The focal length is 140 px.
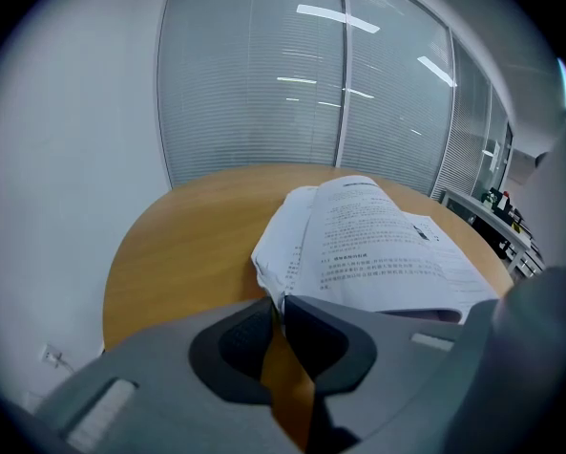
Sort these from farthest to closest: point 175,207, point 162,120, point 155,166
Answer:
point 155,166 → point 162,120 → point 175,207

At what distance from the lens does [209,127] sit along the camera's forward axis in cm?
64.8

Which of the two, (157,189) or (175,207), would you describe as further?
(157,189)

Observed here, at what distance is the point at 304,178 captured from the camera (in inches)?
18.68

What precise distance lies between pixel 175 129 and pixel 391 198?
109.8 centimetres

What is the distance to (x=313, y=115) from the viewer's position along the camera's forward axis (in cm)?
67.5

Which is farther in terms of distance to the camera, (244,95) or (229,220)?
(244,95)

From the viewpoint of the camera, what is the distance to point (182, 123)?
60.4cm

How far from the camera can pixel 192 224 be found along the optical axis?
0.701 feet

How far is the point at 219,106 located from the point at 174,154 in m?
0.394

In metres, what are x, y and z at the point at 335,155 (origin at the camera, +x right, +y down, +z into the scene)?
(0.329, -0.446, 0.813)

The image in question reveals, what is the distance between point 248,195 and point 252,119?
615mm

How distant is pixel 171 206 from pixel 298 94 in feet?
2.681

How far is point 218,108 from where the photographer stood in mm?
598

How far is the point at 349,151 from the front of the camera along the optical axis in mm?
805

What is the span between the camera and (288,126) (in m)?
0.702

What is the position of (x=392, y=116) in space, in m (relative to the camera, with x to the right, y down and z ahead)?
(0.729, -0.728, 0.670)

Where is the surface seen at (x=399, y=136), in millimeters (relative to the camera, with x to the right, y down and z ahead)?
(819, -633, 746)

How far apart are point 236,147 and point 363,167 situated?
825mm

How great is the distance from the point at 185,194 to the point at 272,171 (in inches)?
13.43

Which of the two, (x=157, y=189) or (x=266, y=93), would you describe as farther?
(x=157, y=189)

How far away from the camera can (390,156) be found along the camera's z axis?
83.0 cm

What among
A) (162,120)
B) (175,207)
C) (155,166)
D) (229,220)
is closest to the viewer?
(229,220)
